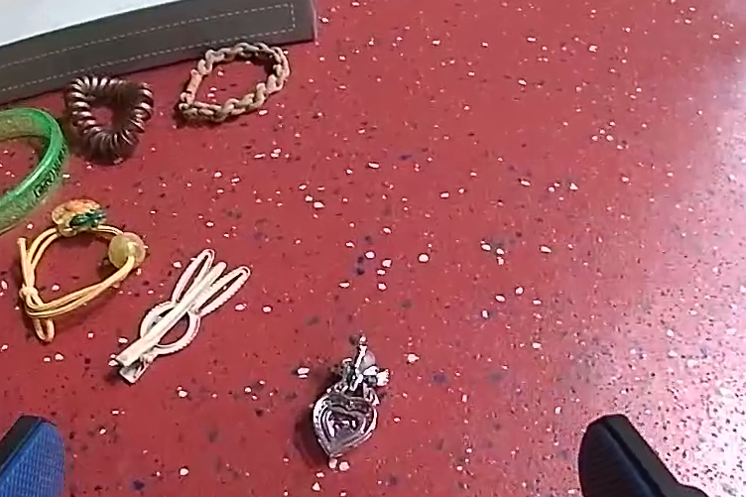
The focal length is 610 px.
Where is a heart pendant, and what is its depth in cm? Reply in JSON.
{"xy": [348, 416], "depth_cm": 16.9}
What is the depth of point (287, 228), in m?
0.222
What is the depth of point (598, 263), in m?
0.201
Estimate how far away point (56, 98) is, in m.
0.294
